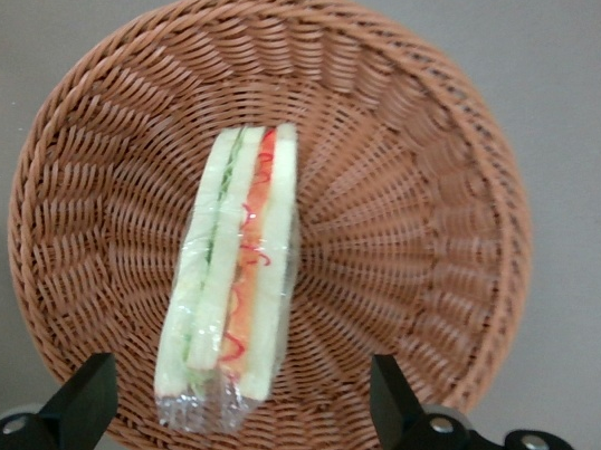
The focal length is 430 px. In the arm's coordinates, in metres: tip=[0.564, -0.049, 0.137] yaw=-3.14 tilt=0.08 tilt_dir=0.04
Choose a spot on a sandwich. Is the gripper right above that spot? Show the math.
Sandwich: at (237, 284)
Where the gripper would land: (253, 339)
Error right in the image ≈ -0.009 m
Error up in the image ≈ 0.019 m
Image right, in the arm's axes = (cos(yaw), sin(yaw)) = (cos(-3.14), sin(-3.14)) = (-1.000, -0.002)
Image up, in the arm's axes = (-sin(yaw), cos(yaw)) = (0.002, -1.000)
Move = error right × image right + error up × image up = -0.009 × (-1.000, -0.002) + 0.019 × (0.002, -1.000) = (0.009, -0.019) m
Target = tip + move = (0.564, -0.049) + (0.009, -0.019) = (0.573, -0.068) m
Distance to move = √(0.009² + (-0.019)²) = 0.021 m
Lined up (within 0.02 m)? 0.021 ≥ 0.02, so no
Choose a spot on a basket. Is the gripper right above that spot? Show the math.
Basket: at (421, 229)
Where the gripper would land: (253, 339)
Error right in the image ≈ 0.092 m
Error up in the image ≈ 0.028 m
Image right, in the arm's axes = (cos(yaw), sin(yaw)) = (cos(-3.14), sin(-3.14)) = (-1.000, -0.002)
Image up, in the arm's axes = (-sin(yaw), cos(yaw)) = (0.002, -1.000)
Move = error right × image right + error up × image up = 0.092 × (-1.000, -0.002) + 0.028 × (0.002, -1.000) = (-0.092, -0.028) m
Target = tip + move = (0.564, -0.049) + (-0.092, -0.028) = (0.472, -0.077) m
Distance to move = √((-0.092)² + (-0.028)²) = 0.096 m
Lined up (within 0.02 m)? 0.096 ≥ 0.02, so no
